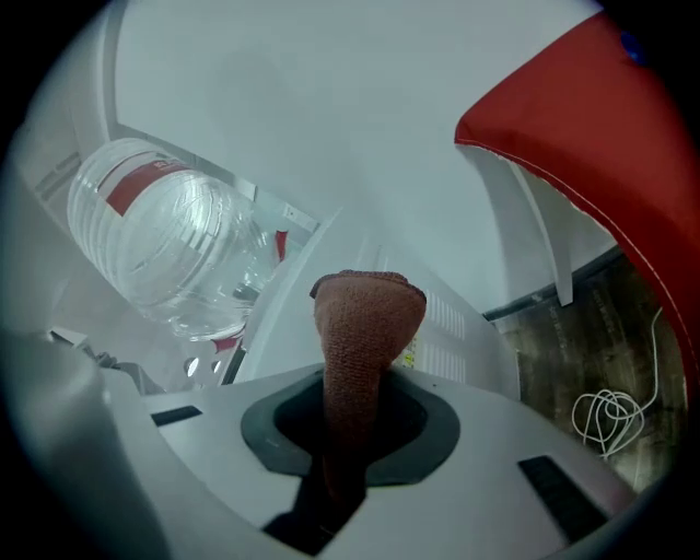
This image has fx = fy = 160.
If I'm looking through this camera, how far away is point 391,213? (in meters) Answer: 0.407 meters
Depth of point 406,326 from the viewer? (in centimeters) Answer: 8.4 centimeters
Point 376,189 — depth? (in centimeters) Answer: 36.6 centimeters
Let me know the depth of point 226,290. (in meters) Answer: 0.306 meters
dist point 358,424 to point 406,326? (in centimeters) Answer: 5.8 centimeters
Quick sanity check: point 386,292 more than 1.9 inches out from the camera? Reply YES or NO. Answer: YES
